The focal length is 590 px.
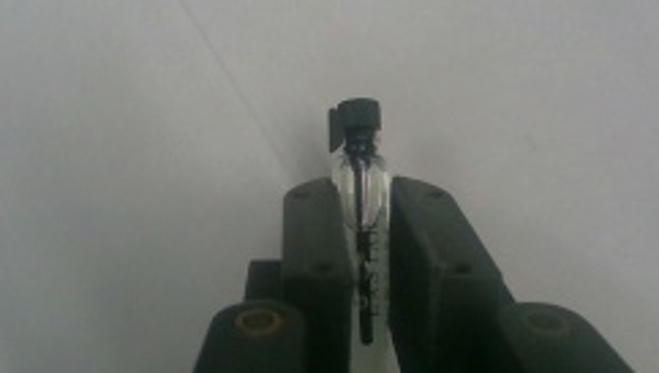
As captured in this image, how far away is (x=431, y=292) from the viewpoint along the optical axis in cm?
7.5

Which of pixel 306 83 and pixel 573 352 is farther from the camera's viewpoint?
pixel 306 83

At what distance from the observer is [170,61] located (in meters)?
0.141

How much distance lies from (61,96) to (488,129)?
0.100 meters

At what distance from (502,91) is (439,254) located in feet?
0.225

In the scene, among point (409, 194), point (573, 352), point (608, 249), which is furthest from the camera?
point (608, 249)

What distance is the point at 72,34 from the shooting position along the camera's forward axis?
14.3 centimetres

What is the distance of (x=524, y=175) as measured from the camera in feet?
0.429

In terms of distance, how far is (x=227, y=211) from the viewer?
0.434 ft

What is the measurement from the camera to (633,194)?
12.9 cm

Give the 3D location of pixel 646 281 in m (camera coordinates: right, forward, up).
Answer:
(0.066, 0.125, -0.020)

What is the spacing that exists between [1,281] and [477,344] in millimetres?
109

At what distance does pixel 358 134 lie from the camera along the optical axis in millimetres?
93

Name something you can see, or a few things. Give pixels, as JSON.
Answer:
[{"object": "small glass vial", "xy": [358, 197]}]

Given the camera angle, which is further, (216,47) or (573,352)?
(216,47)

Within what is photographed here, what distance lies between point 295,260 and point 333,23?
7.9 centimetres

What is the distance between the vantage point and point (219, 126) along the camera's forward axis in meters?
0.137

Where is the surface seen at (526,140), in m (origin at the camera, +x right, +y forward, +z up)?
(0.043, 0.132, 0.010)
